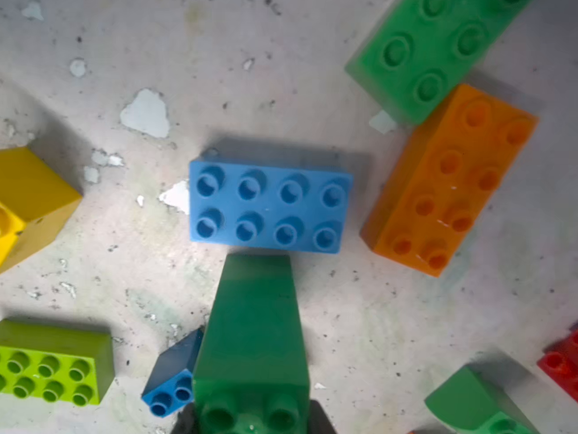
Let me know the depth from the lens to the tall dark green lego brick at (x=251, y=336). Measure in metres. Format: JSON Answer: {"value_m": 0.091}
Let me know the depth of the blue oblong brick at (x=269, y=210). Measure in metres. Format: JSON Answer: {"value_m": 0.123}
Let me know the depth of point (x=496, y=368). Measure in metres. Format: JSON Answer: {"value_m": 0.181}
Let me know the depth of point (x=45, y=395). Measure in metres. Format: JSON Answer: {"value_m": 0.137}
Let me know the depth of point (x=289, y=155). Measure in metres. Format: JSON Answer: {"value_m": 0.138}
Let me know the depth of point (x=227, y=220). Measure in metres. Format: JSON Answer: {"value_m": 0.121}
